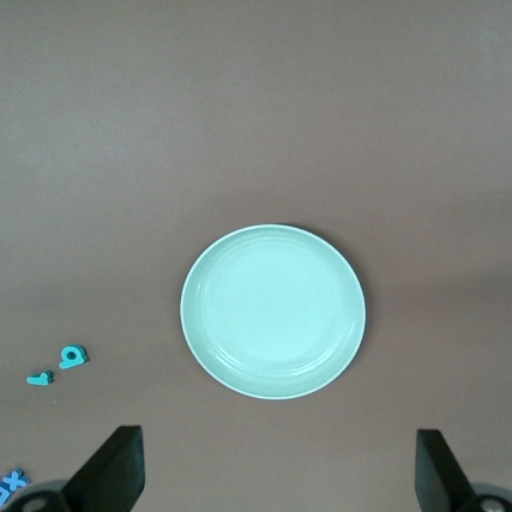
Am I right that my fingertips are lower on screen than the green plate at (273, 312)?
Yes.
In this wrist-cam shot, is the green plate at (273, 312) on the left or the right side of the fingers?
Left.
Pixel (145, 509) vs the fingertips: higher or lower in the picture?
Pixel (145, 509) is lower in the picture.
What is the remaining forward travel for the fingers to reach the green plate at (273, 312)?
35.4 cm or so.
